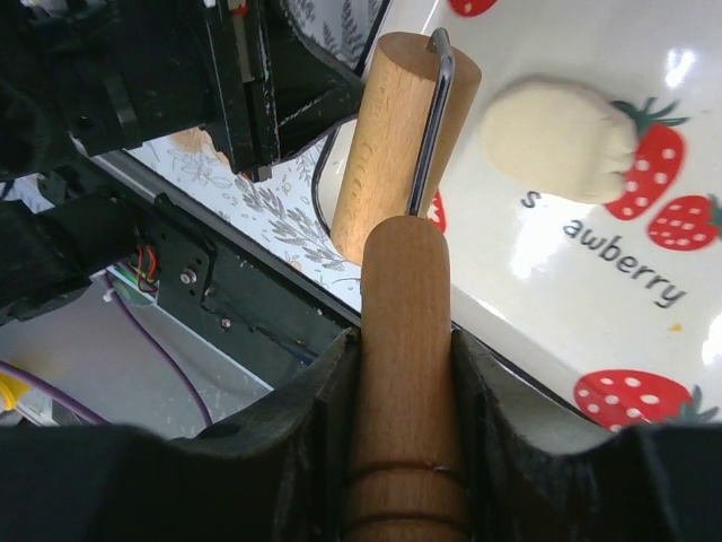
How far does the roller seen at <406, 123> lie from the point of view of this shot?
About 17.4 centimetres.

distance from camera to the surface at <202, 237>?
About 44.1 centimetres.

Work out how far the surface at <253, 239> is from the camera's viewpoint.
About 41.7 centimetres.

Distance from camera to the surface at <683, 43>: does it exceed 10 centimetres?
Yes.

